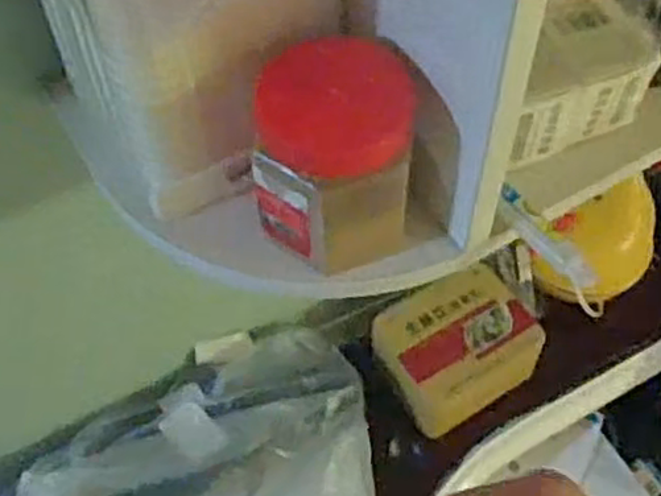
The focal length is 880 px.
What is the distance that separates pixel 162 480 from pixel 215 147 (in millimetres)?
436

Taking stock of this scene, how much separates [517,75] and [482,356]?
21.52 inches

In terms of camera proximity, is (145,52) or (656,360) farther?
(656,360)

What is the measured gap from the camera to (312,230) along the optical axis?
0.42 m

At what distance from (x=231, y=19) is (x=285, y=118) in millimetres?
53

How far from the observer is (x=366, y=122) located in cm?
40.1

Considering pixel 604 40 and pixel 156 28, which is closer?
pixel 156 28

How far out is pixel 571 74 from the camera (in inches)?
17.58

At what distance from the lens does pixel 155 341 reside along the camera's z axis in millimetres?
979

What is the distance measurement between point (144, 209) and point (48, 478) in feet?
1.39

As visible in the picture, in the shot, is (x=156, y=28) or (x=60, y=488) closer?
(x=156, y=28)

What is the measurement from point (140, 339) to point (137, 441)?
0.18m

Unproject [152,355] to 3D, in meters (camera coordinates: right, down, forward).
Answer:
(-0.196, 0.119, 0.980)

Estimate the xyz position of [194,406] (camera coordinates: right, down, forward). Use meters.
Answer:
(-0.126, 0.147, 0.820)

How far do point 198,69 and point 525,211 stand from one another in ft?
0.59

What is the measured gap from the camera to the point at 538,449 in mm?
921

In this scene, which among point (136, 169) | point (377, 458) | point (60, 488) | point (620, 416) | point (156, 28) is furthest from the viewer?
point (620, 416)

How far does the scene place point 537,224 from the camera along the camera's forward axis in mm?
445

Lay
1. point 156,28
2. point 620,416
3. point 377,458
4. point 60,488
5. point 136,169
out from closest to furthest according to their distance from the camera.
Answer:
point 156,28, point 136,169, point 60,488, point 377,458, point 620,416

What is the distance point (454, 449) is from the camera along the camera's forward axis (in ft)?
2.89

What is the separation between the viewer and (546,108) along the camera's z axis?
0.45 m

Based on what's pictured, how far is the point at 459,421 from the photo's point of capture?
877mm

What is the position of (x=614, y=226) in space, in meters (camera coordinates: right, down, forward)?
(0.297, -0.023, 0.909)
